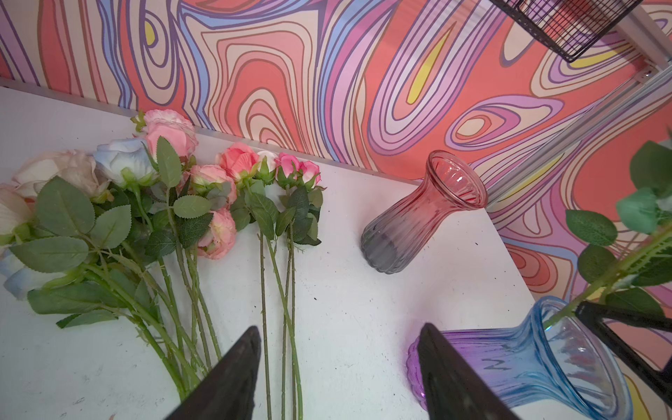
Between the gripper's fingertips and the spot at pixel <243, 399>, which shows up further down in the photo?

The spot at pixel <243, 399>.

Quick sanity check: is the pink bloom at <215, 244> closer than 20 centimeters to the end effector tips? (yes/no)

No.

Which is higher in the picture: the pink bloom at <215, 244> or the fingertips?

The pink bloom at <215, 244>.

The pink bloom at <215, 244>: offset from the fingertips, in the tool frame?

Left: 16.5 centimeters; down: 10.1 centimeters; forward: 20.7 centimeters.

